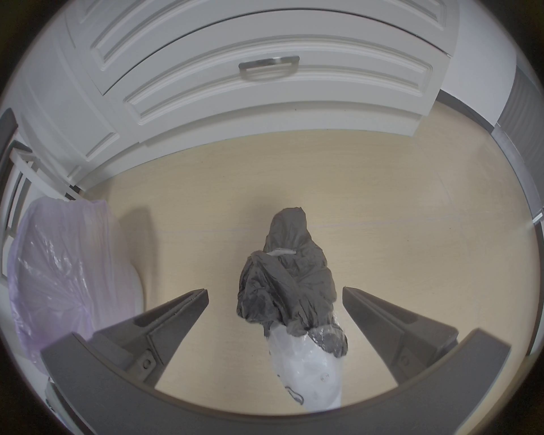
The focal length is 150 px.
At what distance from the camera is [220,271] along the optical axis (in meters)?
0.21

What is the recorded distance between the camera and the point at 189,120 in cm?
28.1

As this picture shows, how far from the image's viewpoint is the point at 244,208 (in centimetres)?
25.9

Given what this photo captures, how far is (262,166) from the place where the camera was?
29.6 cm

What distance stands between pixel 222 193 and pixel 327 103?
29.6 cm

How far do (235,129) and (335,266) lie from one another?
36.9 centimetres

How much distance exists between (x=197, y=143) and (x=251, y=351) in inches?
18.75

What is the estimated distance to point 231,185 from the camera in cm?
28.6

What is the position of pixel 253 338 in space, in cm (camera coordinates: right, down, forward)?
(-2.6, 16.5, 16.6)

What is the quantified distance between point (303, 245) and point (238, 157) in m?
0.27

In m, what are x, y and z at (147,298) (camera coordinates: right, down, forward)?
(-0.240, 0.156, 0.205)

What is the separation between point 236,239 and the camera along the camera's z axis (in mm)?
235

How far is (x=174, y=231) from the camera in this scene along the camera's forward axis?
0.26 m

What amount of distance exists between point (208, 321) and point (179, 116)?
0.42 m

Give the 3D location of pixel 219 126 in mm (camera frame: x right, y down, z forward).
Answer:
(-131, -226, 315)

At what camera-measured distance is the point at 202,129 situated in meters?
0.32

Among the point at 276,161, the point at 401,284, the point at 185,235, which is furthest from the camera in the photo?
the point at 276,161

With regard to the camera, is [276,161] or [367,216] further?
[276,161]

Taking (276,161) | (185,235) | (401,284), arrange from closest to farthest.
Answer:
(401,284) < (185,235) < (276,161)

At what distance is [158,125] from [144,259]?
0.33 metres

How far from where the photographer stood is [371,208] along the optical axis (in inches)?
8.83

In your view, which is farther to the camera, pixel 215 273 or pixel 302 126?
pixel 302 126
